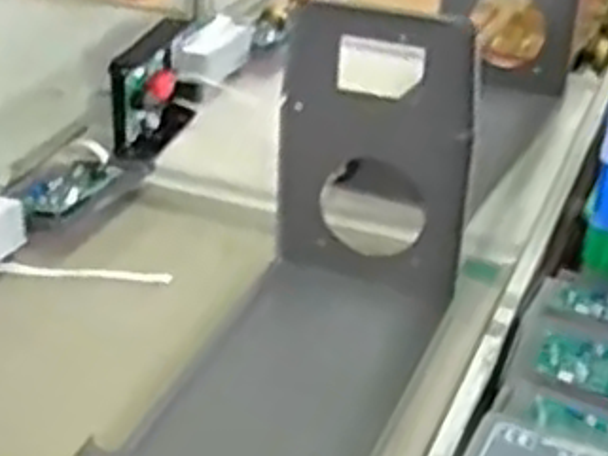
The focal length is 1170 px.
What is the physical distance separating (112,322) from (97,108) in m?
0.44

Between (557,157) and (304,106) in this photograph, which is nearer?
(304,106)

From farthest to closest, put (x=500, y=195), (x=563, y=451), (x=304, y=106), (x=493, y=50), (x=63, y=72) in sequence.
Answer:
(x=493, y=50) > (x=63, y=72) > (x=500, y=195) > (x=304, y=106) > (x=563, y=451)

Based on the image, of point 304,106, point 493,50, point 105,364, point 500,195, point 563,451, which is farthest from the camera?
point 493,50

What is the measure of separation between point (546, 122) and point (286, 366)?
680mm

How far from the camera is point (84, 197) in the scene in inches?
51.62

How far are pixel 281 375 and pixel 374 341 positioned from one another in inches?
4.16

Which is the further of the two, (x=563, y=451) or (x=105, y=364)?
(x=105, y=364)

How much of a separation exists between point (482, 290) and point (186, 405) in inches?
14.17

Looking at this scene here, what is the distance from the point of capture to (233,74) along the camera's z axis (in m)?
1.66

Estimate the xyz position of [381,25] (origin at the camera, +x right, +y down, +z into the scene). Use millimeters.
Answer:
(73, -192, 1124)

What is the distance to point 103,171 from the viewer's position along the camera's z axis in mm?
1362

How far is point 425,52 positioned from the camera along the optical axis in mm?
1116

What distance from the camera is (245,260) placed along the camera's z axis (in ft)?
4.12

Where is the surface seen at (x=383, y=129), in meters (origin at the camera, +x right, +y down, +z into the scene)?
(0.078, -0.097, 1.163)

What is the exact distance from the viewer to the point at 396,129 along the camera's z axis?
115.5 centimetres

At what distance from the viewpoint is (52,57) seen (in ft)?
5.58

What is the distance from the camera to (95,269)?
1.21 meters

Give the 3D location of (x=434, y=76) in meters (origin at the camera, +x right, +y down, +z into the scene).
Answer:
(0.123, -0.143, 1.119)

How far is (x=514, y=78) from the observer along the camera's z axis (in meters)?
1.67

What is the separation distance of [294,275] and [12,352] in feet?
0.98

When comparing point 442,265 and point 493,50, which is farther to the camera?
point 493,50

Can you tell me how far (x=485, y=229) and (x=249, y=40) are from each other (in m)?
0.51
